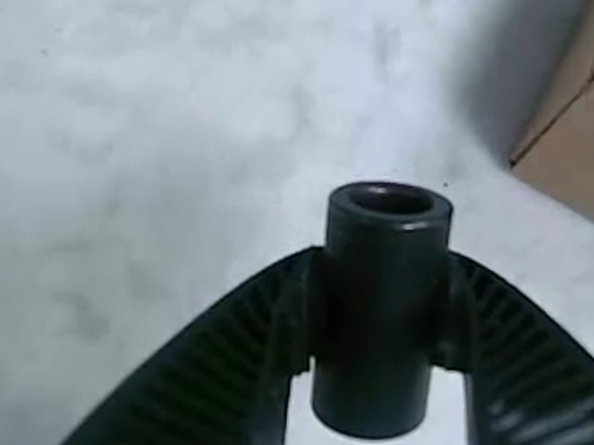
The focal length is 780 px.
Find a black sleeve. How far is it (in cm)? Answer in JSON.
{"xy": [381, 324], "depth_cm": 12.0}
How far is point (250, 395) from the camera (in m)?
0.10
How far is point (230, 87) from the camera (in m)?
0.22
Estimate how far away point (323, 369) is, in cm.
12.6
